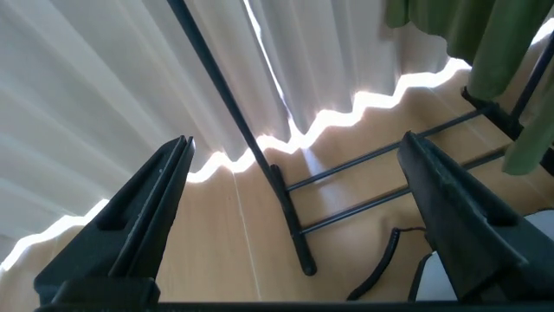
Operator: Now determine: the surface at (364, 238) or the surface at (375, 114), which is farther from the camera?
Robot: surface at (375, 114)
Operator: For this image, determine the depth of the surface at (297, 240). [meters]
Robot: 0.838
Operator: Range to the surface at (349, 139)? [meters]
Robot: 0.985
Operator: How far is the surface at (66, 91) from me, looking through this camera? [meters]
Robot: 0.704
Operator: Which is farther from the spot the photo was taken from, the surface at (132, 48) or the surface at (396, 120)?
Robot: surface at (396, 120)
Operator: What's the spatial distance between the surface at (66, 91) and the surface at (132, 48)? [meters]
Robot: 0.220
